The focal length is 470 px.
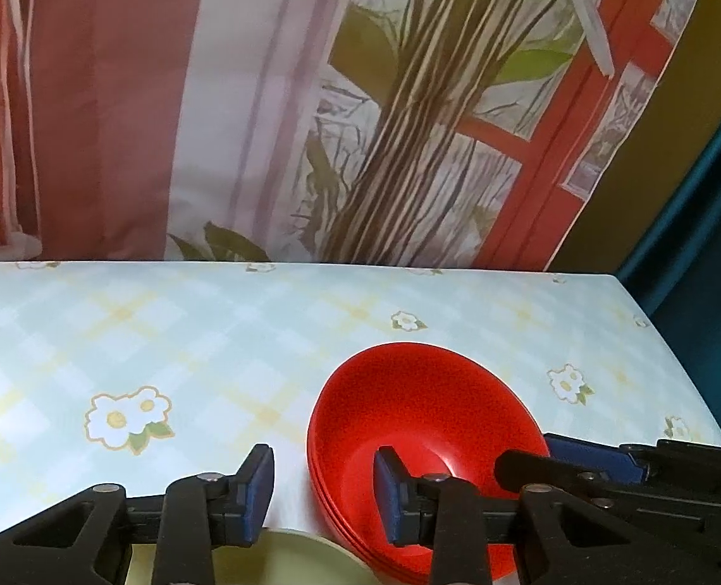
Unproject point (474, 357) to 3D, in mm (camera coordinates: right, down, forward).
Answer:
(81, 45, 324)

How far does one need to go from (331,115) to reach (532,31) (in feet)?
0.560

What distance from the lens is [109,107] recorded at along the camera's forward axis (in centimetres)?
27.4

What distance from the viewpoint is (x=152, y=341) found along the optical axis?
24.8cm

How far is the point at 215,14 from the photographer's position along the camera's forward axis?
0.251 metres

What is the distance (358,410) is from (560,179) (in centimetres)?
33.0

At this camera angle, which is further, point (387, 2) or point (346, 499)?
point (387, 2)

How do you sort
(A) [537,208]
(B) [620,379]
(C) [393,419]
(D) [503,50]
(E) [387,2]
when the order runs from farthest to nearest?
(A) [537,208]
(B) [620,379]
(D) [503,50]
(E) [387,2]
(C) [393,419]

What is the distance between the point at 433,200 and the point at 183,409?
272mm

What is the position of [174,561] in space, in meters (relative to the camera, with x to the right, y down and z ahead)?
(-0.029, 0.042, 0.062)

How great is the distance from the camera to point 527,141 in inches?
14.86

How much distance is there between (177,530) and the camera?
7.1 centimetres

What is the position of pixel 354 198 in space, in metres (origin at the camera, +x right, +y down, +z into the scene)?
(-0.004, -0.078, 0.387)

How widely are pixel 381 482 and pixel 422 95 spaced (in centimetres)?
29.0

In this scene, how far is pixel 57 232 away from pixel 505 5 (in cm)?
39.0

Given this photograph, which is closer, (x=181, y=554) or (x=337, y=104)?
(x=181, y=554)

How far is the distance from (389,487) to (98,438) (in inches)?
6.14

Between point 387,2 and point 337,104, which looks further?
point 337,104

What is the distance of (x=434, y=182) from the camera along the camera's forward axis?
0.388m

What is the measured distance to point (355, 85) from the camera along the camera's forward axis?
1.034 feet

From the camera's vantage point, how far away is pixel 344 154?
351 mm

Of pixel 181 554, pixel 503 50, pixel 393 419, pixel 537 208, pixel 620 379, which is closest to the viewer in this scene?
pixel 181 554

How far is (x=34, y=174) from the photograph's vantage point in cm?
28.6
